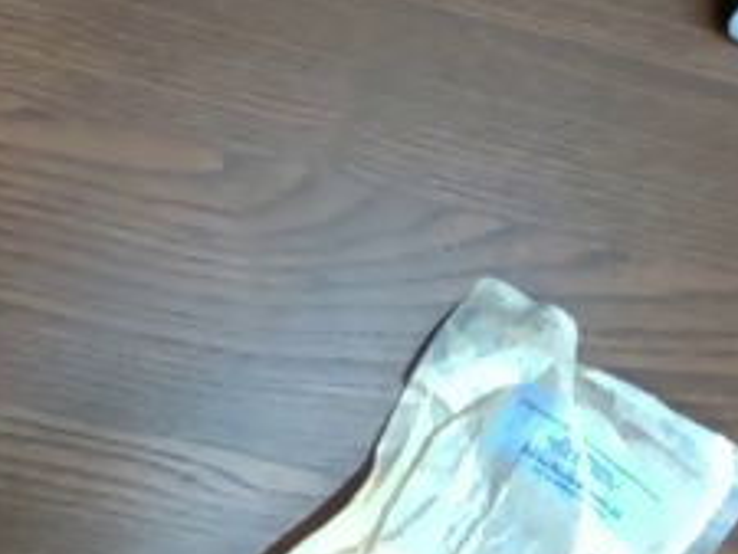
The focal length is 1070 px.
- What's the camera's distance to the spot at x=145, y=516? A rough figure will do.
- 42 centimeters
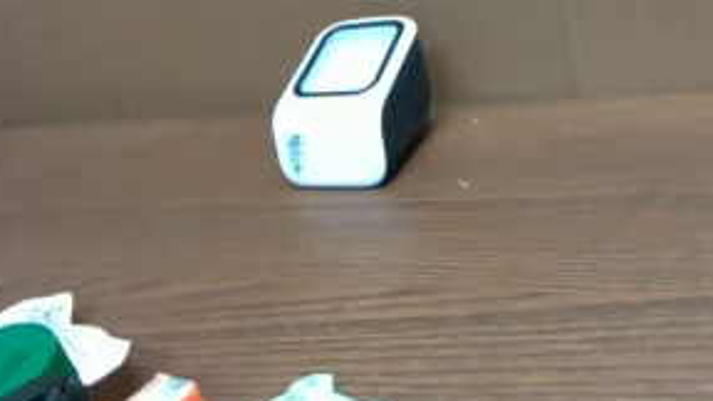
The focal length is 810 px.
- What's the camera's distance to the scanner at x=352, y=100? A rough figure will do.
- 58 centimeters
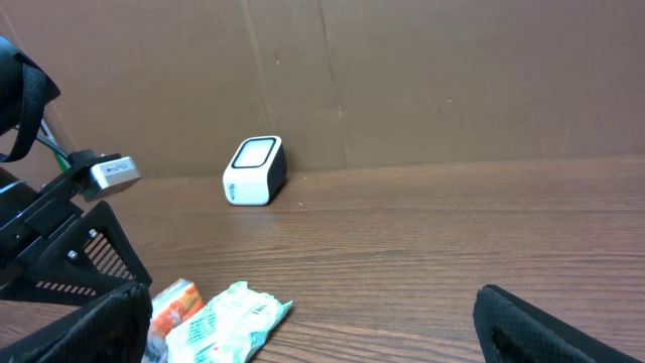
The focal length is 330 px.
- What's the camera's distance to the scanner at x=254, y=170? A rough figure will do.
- 57 centimeters
